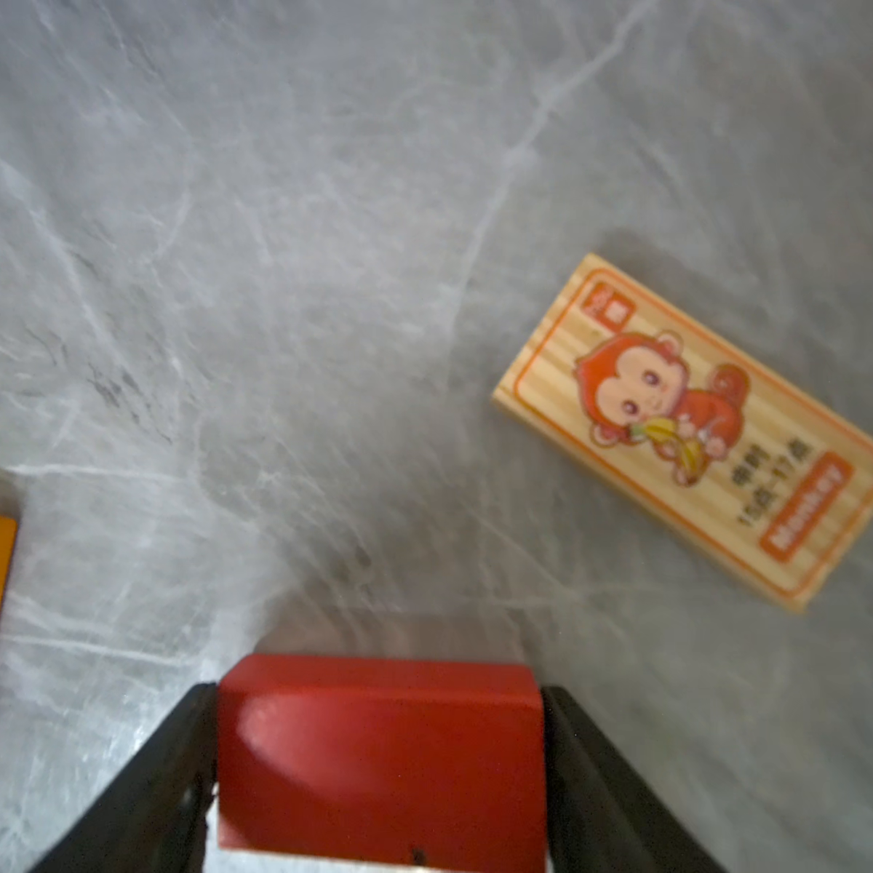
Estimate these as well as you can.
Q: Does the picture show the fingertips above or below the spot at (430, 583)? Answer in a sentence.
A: The fingertips appear below the spot at (430, 583) in the picture.
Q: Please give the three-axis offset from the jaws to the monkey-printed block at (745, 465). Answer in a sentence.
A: The end effector reaches the monkey-printed block at (745, 465) with its fingertips after moving 60 mm right, 47 mm up and 9 mm forward.
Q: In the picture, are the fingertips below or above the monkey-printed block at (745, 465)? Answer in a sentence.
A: The fingertips appear below the monkey-printed block at (745, 465) in the picture.
